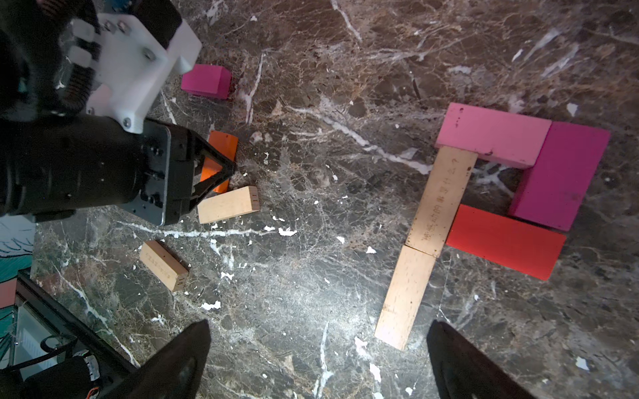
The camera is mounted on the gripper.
Euclidean distance the pink block located at (491, 138) to the red block located at (505, 242) = 66 mm
the red block located at (505, 242) width, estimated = 30 mm
